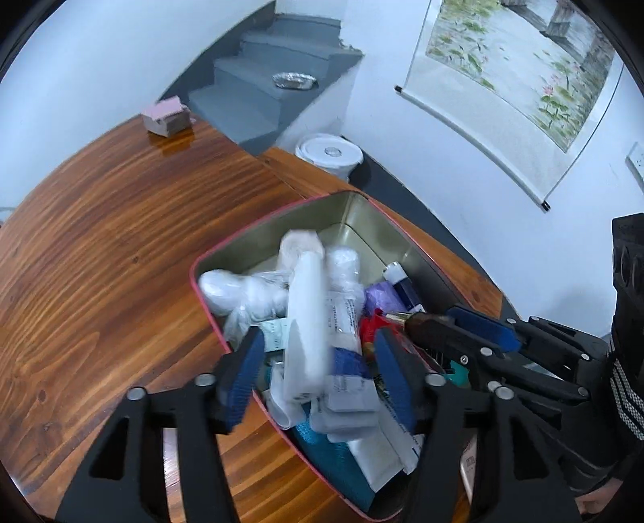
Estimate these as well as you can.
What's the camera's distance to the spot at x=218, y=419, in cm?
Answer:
approximately 6.0 cm
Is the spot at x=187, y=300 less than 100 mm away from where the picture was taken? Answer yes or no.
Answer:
no
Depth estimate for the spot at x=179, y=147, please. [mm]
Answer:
approximately 332 mm
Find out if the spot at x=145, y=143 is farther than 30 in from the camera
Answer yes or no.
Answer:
no
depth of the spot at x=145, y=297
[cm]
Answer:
approximately 20.8 cm
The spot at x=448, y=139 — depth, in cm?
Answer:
approximately 80.2 cm
